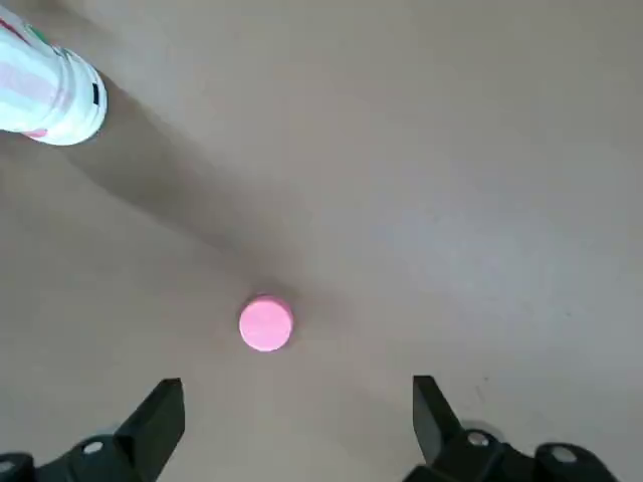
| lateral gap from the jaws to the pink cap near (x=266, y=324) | 3 cm left. |
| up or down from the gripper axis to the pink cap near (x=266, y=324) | Down. |
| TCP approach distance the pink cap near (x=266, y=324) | 13 cm. |
